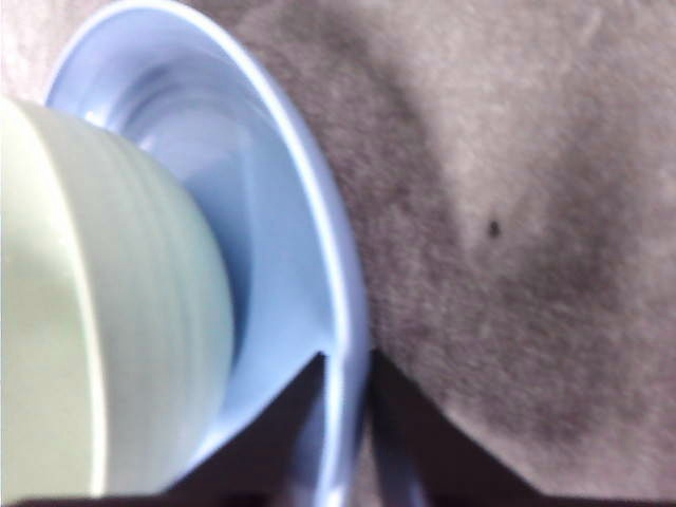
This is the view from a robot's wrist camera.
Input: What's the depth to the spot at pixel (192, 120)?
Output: 16.1 cm
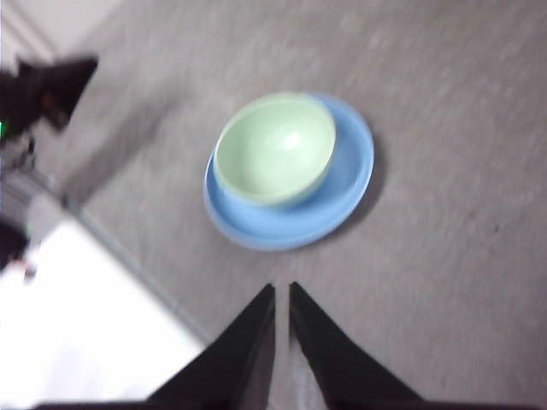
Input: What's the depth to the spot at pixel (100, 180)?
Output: 54.6 cm
